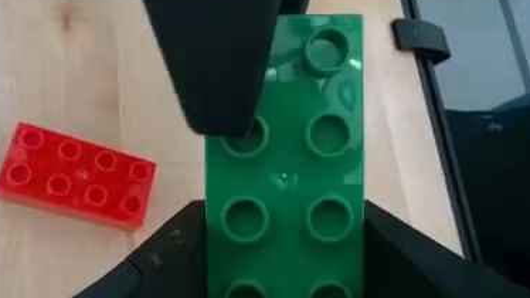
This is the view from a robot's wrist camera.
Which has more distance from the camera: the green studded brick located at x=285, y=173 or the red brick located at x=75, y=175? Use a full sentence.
Of the pair the red brick located at x=75, y=175 and the green studded brick located at x=285, y=173, the one farther out is the red brick.
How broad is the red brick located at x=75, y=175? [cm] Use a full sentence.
The physical width of the red brick located at x=75, y=175 comes out to 3.3 centimeters.
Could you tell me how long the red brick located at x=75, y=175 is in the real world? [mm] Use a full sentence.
The span of the red brick located at x=75, y=175 along its longest direction is 62 millimeters.
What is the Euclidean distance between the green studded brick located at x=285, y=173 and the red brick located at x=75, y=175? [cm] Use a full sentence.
The vector from the green studded brick located at x=285, y=173 to the red brick located at x=75, y=175 has a length of 13.4 centimeters.
